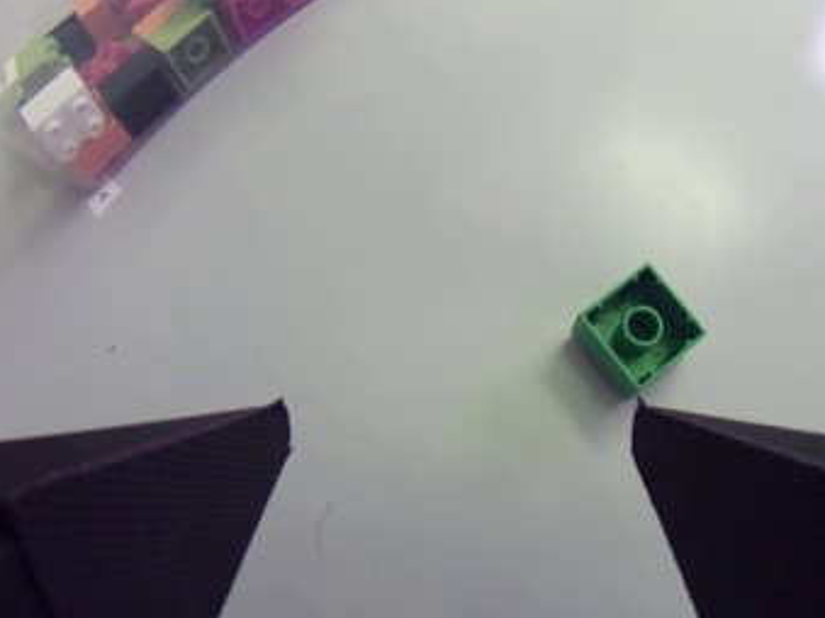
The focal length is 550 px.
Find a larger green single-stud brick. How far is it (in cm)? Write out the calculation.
Position in the image: (636, 329)
Opposite edges: (607, 295), (667, 369)
Size in pixels = √((667 - 607)² + (369 - 295)²) = 95 px
Actual size ≈ 3.3 cm
Distance from the camera = focal length × actual size / size in pixels = 550 × 3.3 / 95 = 19.1 cm
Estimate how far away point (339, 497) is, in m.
0.18
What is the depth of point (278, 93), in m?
0.24
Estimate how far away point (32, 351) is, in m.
0.20
